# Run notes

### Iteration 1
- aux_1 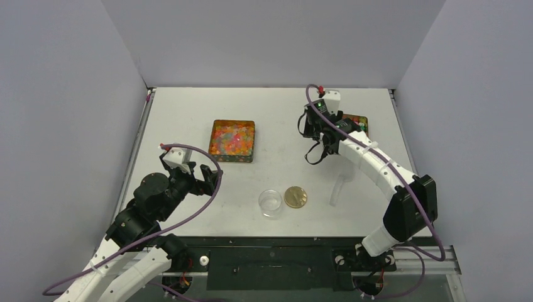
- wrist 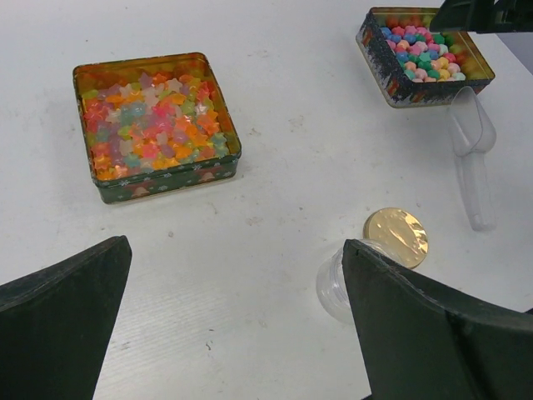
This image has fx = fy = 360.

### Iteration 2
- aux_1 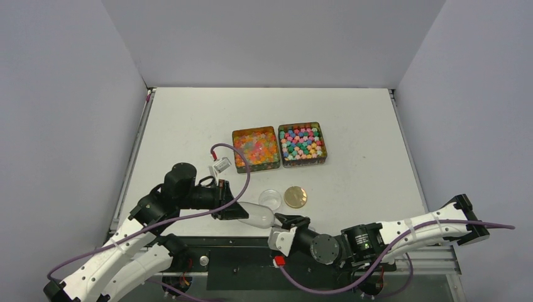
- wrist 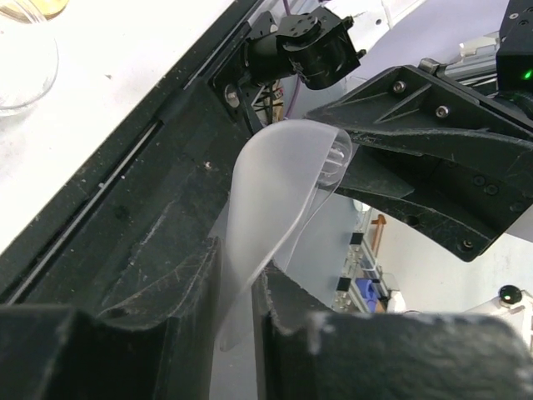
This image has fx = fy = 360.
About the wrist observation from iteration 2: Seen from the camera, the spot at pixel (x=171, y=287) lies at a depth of 8.9 centimeters.
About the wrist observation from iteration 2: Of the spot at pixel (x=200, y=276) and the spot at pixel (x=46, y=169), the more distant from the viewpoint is the spot at pixel (x=46, y=169).
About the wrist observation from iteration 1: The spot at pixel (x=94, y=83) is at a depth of 45.5 centimeters.
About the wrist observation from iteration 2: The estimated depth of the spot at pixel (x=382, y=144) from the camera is 18.3 centimeters.
